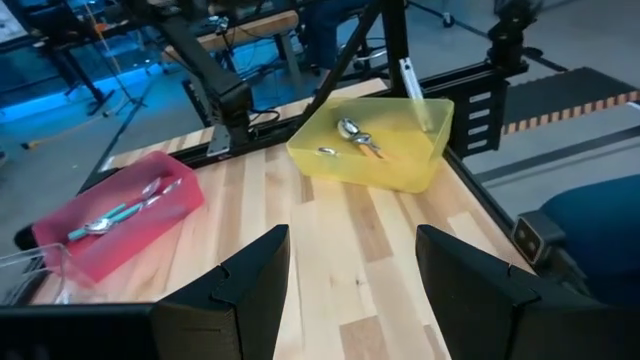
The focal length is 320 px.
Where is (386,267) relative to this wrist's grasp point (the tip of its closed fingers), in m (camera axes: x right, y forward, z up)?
(0.071, 0.307, -0.090)

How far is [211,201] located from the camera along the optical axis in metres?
0.616

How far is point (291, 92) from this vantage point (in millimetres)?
2658

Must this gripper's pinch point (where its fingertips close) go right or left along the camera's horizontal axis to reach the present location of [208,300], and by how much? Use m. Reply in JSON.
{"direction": "left", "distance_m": 0.031}

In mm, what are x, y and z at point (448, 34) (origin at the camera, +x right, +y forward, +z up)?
(1224, 3147, 1454)

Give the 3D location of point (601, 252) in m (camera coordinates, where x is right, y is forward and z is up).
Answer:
(0.315, 0.363, -0.079)

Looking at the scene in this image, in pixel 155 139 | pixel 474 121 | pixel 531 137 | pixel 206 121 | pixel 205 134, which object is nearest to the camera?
pixel 474 121

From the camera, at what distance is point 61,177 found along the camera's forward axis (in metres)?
2.739

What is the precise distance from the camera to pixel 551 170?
1.606 meters

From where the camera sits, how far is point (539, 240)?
0.340 m

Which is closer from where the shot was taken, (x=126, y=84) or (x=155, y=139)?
(x=155, y=139)

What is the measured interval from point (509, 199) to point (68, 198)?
296.4 centimetres

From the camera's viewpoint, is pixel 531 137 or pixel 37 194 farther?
pixel 37 194

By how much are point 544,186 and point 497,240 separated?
4.654 ft

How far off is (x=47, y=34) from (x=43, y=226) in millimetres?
4065

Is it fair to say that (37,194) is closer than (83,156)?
Yes

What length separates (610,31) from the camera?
8.332 ft

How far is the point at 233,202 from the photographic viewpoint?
1.960ft

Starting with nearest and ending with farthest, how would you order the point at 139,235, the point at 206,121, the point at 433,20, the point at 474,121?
the point at 139,235, the point at 474,121, the point at 206,121, the point at 433,20

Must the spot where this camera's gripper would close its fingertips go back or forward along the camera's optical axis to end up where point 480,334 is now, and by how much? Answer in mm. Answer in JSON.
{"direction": "back", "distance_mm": 39}

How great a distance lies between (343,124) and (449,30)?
3.168 m

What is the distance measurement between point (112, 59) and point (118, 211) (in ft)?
14.042

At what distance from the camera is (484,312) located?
69 mm

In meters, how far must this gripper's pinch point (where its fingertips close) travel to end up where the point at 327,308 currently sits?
0.312

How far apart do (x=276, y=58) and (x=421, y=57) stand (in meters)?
1.333

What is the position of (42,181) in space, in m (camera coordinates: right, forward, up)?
(-2.434, 2.776, 0.014)

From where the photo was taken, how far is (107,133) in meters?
3.282
